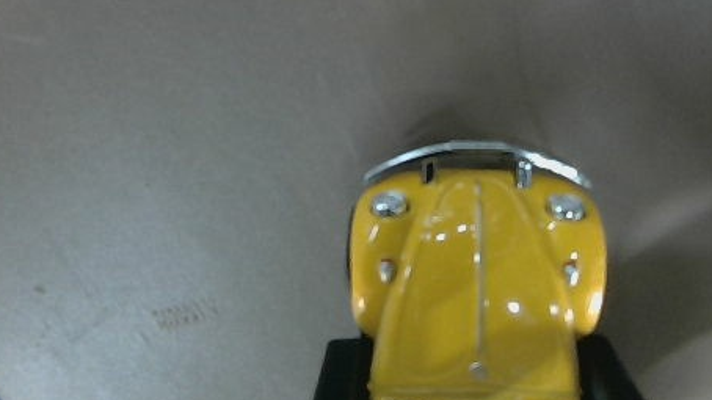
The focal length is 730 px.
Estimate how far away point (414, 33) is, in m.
0.147
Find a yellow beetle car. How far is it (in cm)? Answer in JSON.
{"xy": [477, 237], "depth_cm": 13.6}
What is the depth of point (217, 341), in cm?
16.2
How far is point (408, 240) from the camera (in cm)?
13.8
